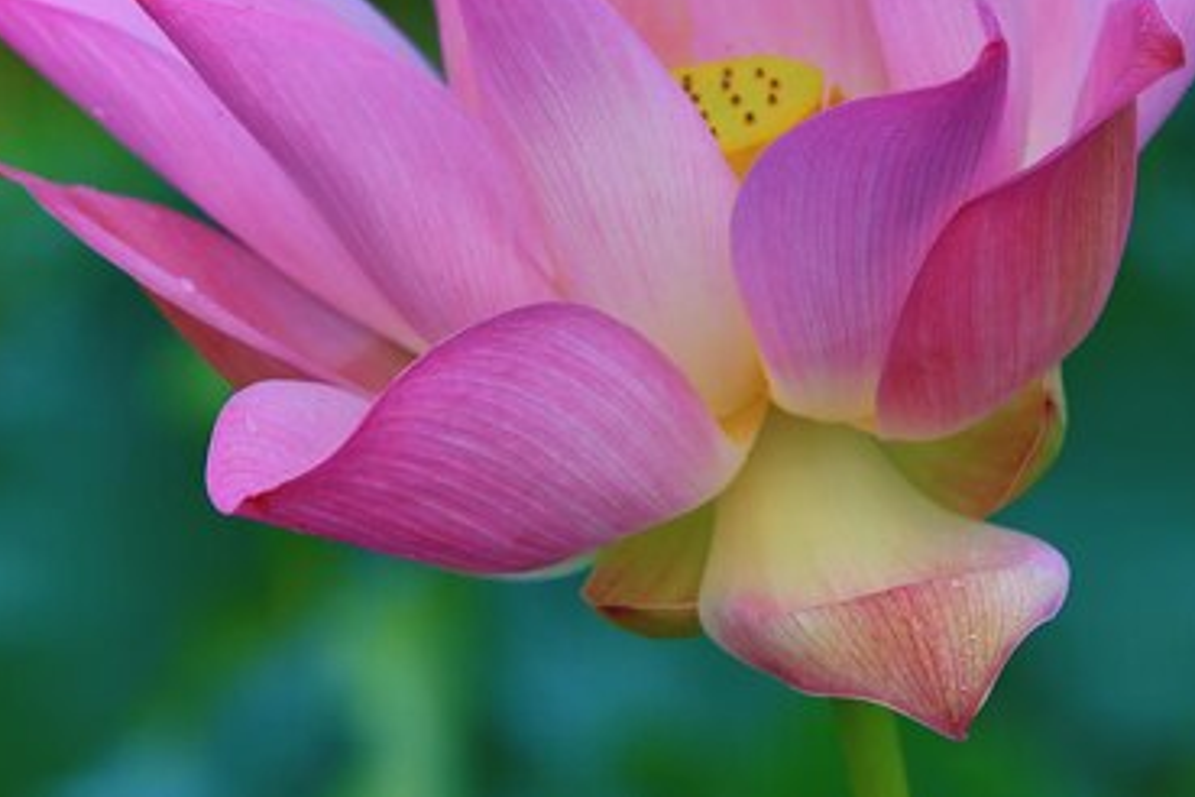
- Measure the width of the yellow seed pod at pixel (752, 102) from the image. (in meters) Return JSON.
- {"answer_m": 0.02}
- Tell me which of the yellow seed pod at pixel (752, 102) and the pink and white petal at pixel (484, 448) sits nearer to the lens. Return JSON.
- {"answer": "pink and white petal"}
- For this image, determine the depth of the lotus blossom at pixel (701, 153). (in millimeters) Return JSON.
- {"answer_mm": 701}
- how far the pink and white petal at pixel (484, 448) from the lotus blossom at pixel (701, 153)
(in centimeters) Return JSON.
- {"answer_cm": 7}
